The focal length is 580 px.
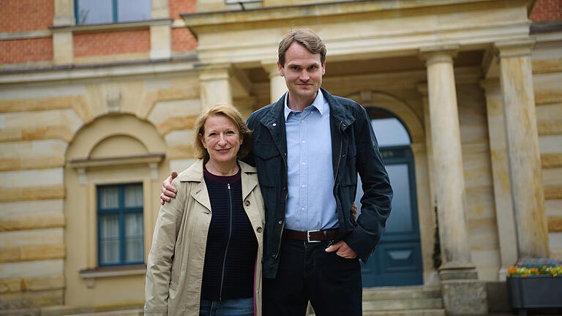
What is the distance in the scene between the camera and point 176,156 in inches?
457

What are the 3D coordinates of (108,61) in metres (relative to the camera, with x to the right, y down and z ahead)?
(-3.59, -2.02, 12.07)

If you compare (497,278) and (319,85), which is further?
(497,278)

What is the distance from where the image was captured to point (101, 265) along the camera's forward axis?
1184cm

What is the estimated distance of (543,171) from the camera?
35.7ft

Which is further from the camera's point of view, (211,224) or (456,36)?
(456,36)

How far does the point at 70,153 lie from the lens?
1191 cm

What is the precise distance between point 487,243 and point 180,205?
963cm

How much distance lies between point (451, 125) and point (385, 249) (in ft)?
11.9

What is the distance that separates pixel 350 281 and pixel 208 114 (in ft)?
3.99

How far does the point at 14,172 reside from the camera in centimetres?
1174

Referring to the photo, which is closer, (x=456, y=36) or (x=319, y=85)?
(x=319, y=85)

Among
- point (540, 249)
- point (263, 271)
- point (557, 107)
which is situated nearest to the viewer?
point (263, 271)

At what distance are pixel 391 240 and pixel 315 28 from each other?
4.79 metres

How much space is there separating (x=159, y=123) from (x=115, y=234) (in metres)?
2.47

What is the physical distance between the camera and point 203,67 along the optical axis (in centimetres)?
992

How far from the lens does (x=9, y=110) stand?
12.0m

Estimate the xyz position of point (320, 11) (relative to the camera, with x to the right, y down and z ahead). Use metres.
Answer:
(0.65, -2.45, 9.66)

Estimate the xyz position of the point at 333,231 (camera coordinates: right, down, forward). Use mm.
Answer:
(279, 392, 3086)

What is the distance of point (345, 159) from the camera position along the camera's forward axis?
3.12m

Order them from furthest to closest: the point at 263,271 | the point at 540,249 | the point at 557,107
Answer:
the point at 557,107 → the point at 540,249 → the point at 263,271

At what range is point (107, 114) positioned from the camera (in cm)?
1192

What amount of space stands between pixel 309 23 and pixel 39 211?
6.57 meters
